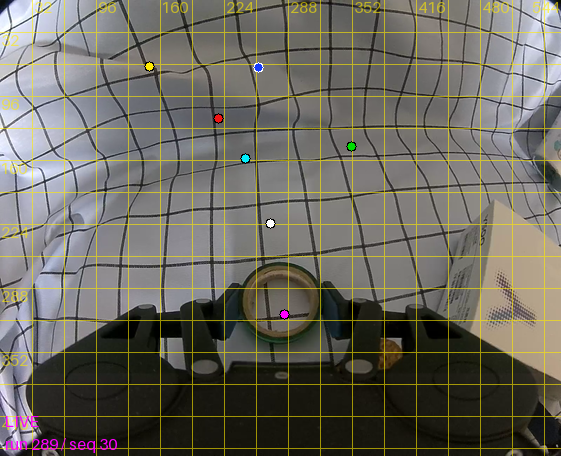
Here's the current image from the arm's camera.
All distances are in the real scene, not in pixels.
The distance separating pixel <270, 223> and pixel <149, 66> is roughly five inches.
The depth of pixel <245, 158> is eight inches.
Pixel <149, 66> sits five inches from the camera.
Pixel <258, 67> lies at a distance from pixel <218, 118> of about two inches.
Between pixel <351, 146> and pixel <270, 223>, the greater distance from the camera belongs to pixel <351, 146>.
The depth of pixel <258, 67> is seven inches.
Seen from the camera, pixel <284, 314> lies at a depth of six inches.
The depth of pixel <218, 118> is seven inches.
